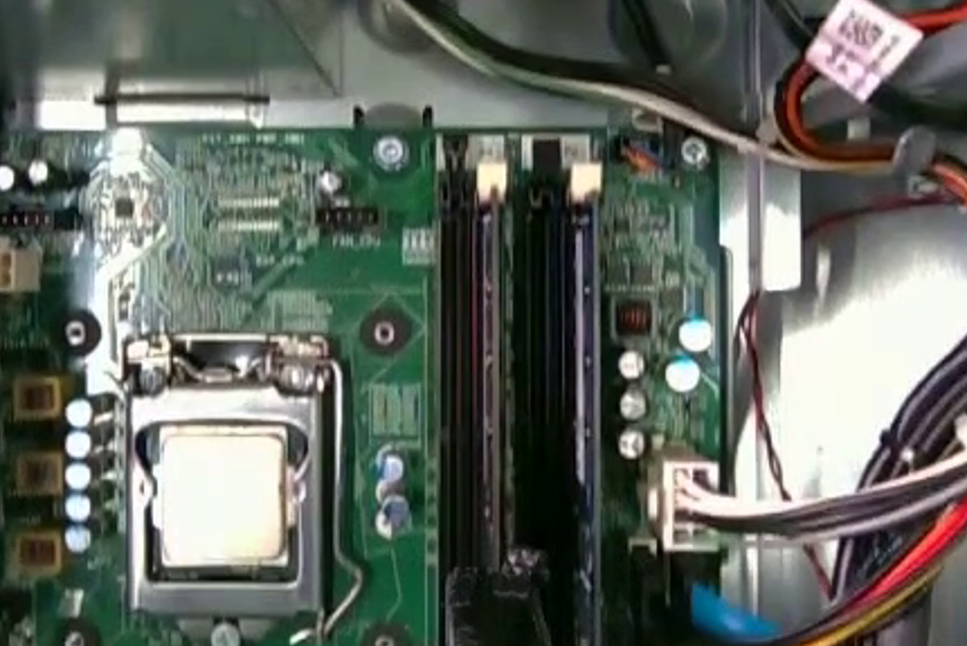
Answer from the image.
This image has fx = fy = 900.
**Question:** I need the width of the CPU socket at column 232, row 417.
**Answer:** 46 millimetres

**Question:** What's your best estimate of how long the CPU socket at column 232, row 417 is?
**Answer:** 66 millimetres

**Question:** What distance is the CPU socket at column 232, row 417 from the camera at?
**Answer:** 210 millimetres

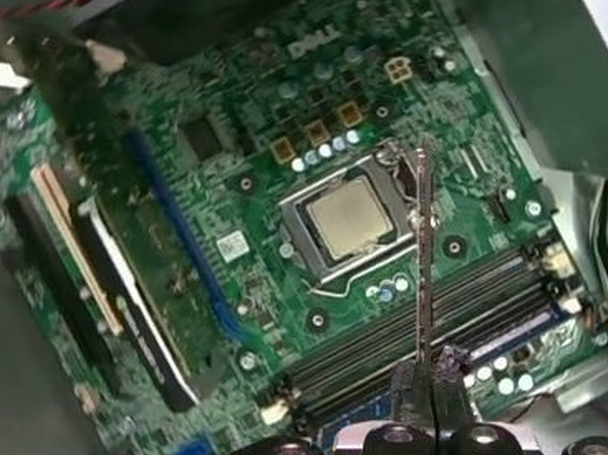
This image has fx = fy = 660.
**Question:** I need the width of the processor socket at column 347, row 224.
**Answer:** 57 millimetres

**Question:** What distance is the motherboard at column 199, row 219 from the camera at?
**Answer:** 319 millimetres

